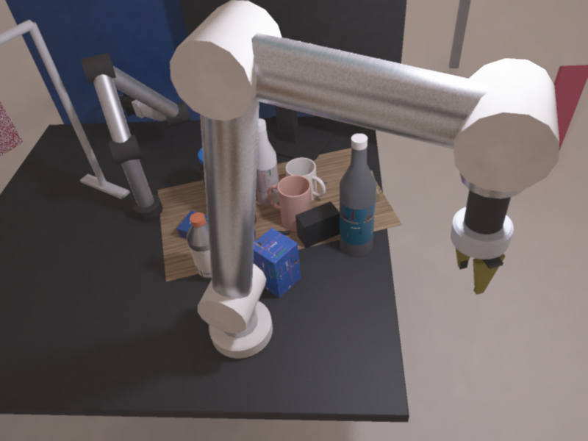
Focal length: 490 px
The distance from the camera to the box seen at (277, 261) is 97.5cm.
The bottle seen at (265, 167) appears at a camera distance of 117.2cm.
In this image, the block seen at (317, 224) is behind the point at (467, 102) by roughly 63.1cm.
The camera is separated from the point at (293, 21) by 118.9cm.
